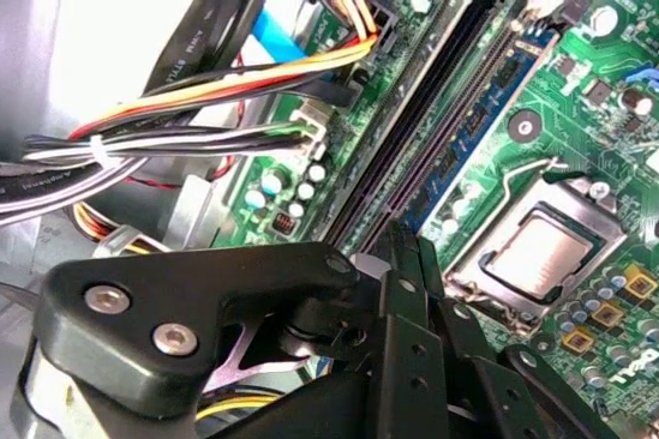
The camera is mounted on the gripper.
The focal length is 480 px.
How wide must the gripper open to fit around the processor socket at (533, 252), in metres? 0.063 m
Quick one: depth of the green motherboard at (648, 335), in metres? 0.210 m
